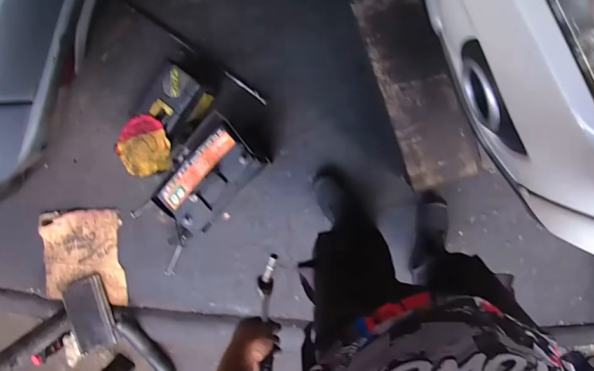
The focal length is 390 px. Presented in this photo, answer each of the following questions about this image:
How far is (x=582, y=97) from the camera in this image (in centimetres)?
31.7

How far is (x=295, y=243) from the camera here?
1343 millimetres

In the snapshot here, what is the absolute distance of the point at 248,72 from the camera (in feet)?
4.443

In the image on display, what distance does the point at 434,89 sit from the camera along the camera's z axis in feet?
3.112

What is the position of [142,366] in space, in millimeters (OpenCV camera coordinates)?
(-722, 738, 1496)

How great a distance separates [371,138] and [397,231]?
0.327m

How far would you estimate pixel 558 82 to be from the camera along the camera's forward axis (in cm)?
33.2

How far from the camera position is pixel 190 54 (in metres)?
1.370

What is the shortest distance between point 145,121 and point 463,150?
3.100ft

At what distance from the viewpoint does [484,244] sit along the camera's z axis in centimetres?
124.7

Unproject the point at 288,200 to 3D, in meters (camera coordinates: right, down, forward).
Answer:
(-0.028, 0.049, 1.328)

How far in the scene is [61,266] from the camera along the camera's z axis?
4.943ft

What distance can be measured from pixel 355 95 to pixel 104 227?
1.093 meters

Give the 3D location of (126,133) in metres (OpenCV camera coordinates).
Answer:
(-0.584, -0.196, 1.243)

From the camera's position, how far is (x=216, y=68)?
1.360 m

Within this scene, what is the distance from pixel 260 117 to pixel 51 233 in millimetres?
1097
